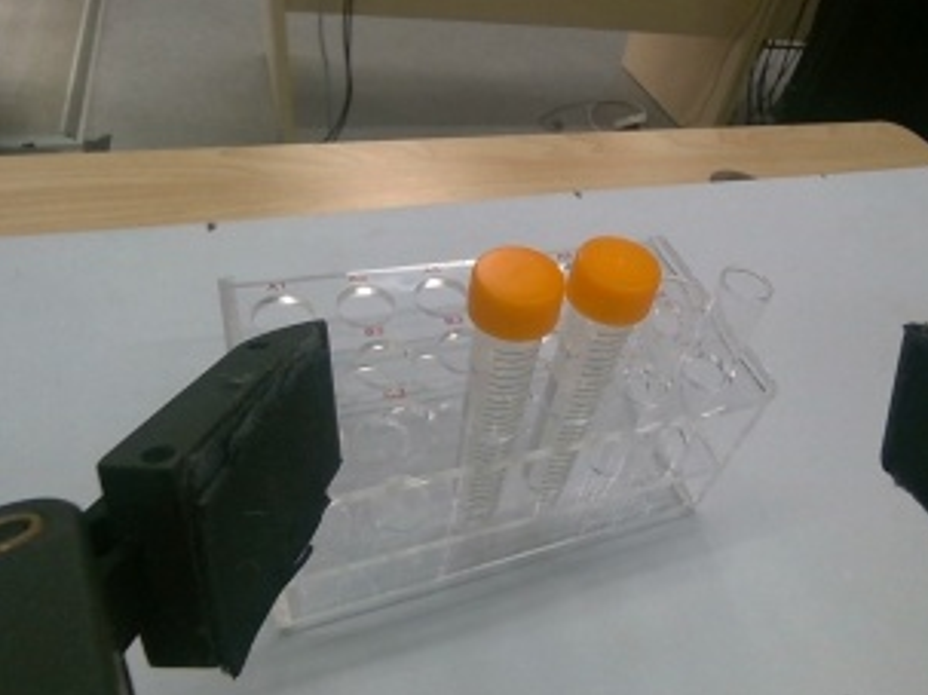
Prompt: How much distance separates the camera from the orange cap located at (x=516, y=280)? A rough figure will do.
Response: Somewhere near 14cm.

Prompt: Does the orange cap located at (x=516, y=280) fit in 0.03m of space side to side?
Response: Yes

